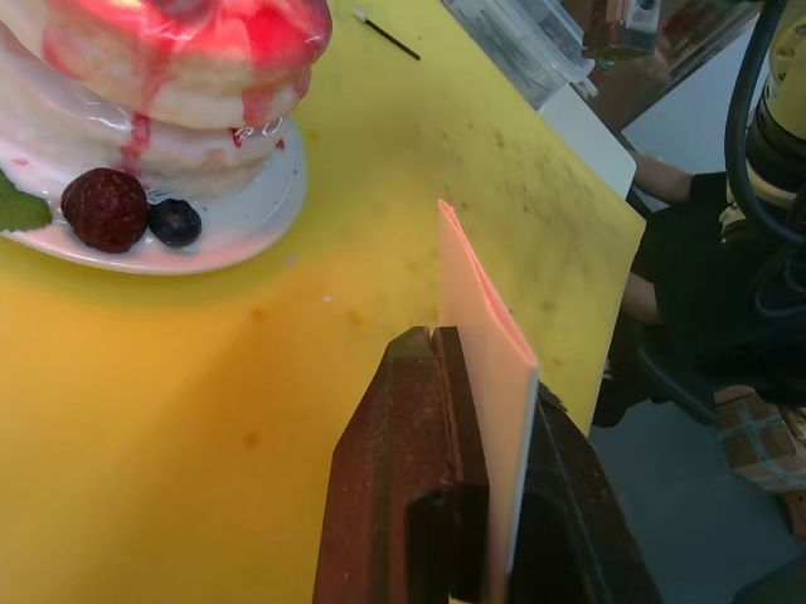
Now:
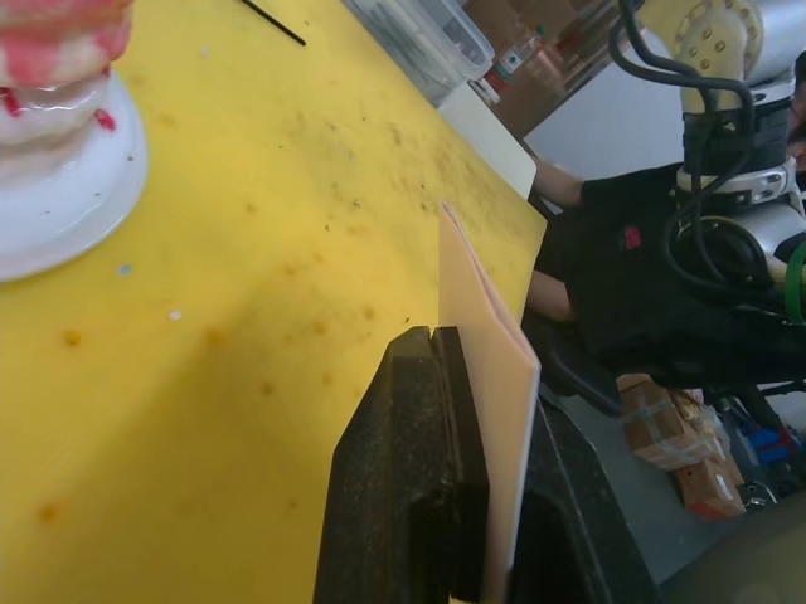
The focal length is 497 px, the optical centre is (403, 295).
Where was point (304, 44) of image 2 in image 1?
[418, 59]
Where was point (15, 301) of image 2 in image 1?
[223, 283]
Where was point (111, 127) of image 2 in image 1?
[282, 147]
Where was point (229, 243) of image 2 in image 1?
[365, 240]
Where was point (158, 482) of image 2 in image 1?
[321, 426]
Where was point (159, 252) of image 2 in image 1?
[314, 247]
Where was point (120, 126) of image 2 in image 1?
[287, 145]
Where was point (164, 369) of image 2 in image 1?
[322, 341]
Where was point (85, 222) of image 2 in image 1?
[268, 223]
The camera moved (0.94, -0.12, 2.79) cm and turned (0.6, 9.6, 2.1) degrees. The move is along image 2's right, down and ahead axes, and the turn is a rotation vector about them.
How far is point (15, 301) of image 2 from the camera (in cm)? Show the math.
In image 1: (223, 283)
Lens distortion: small
Without the rotation = (223, 283) rotated by (-0.6, -9.6, -2.1) degrees = (121, 296)
Shift in x = 121 - 15 = 106 px
Pixels from centre = 121 - 403 = -282 px
Depth = (focal length * move right - pixels from centre * move ahead) / shift = (497 * 0.94 - (-282) * 2.79) / 106 = (467.18 - (-786.78)) / 106 = 1253.96 / 106 = 11.8 cm
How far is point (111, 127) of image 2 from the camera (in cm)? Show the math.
In image 1: (282, 147)
Lens distortion: small
Without the rotation = (282, 147) rotated by (-0.6, -9.6, -2.1) degrees = (184, 151)
Shift in x = 184 - 111 = 73 px
Pixels from centre = 184 - 403 = -219 px
Depth = (focal length * move right - pixels from centre * move ahead) / shift = (497 * 0.94 - (-219) * 2.79) / 73 = (467.18 - (-611.01)) / 73 = 1078.19 / 73 = 14.8 cm
